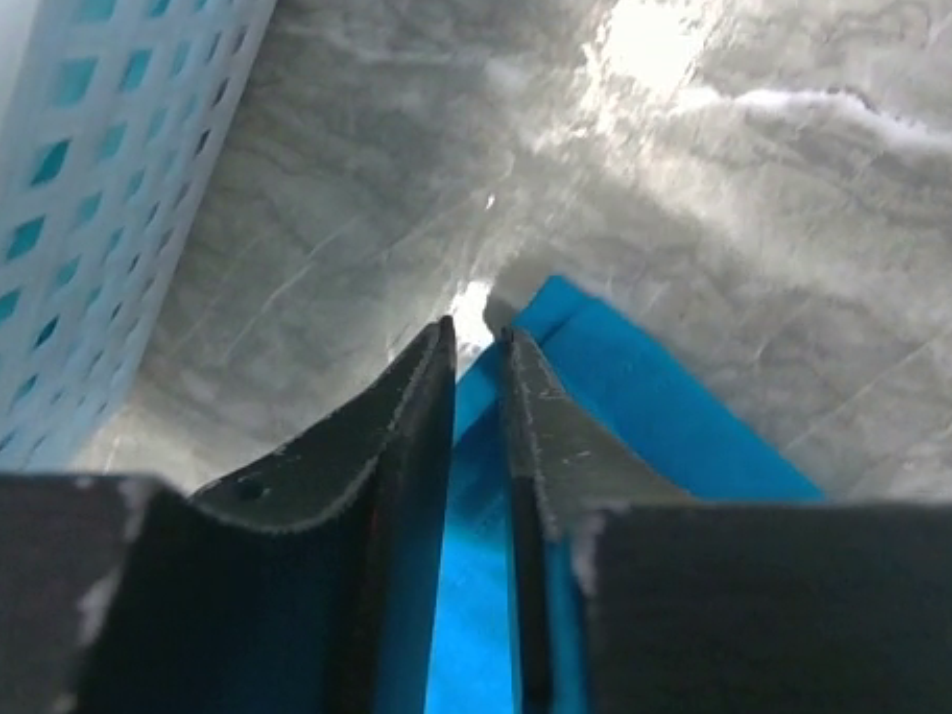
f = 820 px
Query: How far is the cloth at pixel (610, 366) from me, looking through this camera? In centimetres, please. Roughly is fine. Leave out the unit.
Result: 16
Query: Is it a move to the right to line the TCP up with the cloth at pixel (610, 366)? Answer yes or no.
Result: yes
